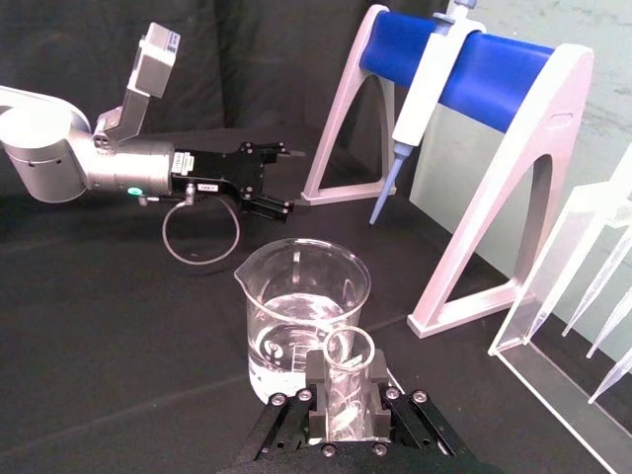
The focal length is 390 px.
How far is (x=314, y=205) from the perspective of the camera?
0.605 metres

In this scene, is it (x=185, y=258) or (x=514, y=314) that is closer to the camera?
(x=514, y=314)

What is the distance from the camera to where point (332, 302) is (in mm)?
323

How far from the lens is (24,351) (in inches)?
13.61

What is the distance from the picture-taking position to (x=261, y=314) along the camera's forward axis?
258 mm

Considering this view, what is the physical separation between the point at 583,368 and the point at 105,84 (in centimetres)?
83.6

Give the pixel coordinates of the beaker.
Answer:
(301,306)

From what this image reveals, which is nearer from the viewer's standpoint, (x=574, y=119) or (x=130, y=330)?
(x=574, y=119)

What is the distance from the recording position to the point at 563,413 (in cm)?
34.0

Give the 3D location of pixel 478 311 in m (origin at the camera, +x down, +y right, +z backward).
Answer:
(0.082, 0.181, -0.430)

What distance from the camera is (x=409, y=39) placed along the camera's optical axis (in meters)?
0.427

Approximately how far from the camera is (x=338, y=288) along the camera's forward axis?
0.320 metres

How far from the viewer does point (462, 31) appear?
0.347 m

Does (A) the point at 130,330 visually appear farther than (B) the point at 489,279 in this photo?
No

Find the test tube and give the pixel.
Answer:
(348, 367)

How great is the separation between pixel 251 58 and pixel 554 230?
0.690 meters

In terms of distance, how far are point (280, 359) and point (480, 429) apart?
0.192 m

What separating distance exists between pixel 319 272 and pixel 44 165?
0.278 metres

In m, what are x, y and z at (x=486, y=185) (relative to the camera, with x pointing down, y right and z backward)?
(-0.045, 0.146, -0.331)
